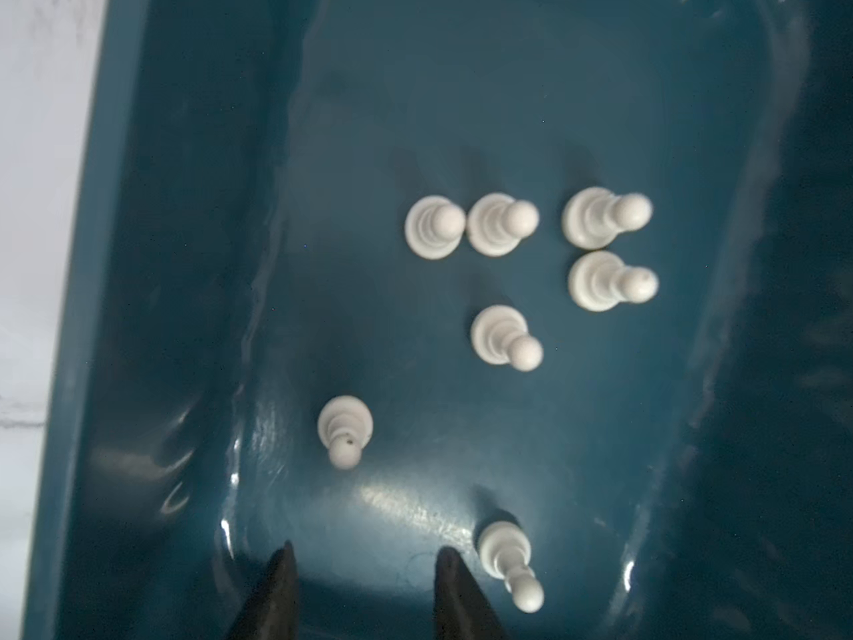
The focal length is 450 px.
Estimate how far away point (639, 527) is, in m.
0.14
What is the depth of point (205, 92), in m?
0.08
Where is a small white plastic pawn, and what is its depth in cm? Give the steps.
Location: (602, 213)
Edges: (564, 233), (642, 194)
Apparent size = sqrt((642 - 564)^2 + (233 - 194)^2) = 87 px
True size ≈ 2.2 cm
Distance from the camera = focal length * true size / apparent size = 450 * 2.2 / 87 = 11.4 cm
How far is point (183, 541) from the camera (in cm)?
12.0
